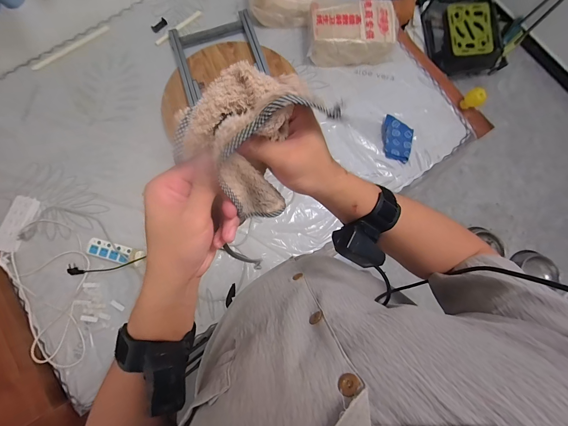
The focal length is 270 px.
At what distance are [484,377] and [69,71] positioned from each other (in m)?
1.725

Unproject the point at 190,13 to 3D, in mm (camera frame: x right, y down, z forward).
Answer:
(-479, -1025, 1389)

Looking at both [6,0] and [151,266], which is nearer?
[151,266]

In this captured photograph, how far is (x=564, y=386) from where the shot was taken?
0.180m

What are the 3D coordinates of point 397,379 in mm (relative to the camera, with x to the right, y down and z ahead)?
(84, 123, 200)

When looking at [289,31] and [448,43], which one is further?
[448,43]

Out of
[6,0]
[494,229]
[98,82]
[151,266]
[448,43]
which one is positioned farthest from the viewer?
[448,43]

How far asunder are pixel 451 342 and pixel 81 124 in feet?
4.720

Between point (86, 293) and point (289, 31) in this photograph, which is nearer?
point (86, 293)

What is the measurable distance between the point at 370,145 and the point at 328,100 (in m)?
0.280

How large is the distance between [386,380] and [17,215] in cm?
139.6

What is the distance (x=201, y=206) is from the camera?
236mm

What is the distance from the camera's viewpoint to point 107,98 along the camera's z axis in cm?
118.6

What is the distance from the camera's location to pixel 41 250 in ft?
3.383

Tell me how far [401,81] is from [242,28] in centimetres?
81.6

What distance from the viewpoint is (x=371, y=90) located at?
128.6 cm

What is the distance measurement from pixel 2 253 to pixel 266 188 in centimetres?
128.4

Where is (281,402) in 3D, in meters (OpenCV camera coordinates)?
(-0.002, 0.140, 0.200)

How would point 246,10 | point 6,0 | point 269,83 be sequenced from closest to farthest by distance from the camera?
1. point 269,83
2. point 6,0
3. point 246,10

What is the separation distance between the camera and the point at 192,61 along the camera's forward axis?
4.162ft

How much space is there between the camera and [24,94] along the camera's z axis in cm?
122.0

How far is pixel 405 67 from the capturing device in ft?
4.335

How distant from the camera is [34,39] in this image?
3.984ft
